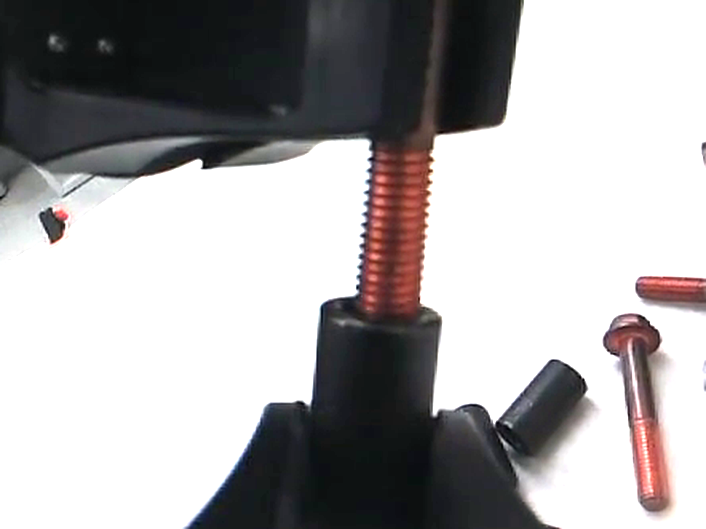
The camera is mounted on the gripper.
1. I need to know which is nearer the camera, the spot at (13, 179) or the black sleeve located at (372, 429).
the black sleeve located at (372, 429)
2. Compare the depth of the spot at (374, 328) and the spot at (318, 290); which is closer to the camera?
the spot at (374, 328)
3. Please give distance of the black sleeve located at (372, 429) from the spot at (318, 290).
32 centimeters
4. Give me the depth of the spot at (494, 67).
10 centimeters
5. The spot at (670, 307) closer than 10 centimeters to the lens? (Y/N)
N
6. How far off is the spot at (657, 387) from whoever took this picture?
29 centimeters
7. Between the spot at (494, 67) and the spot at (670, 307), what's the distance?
24 centimeters
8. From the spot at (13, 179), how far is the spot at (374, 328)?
394 centimeters
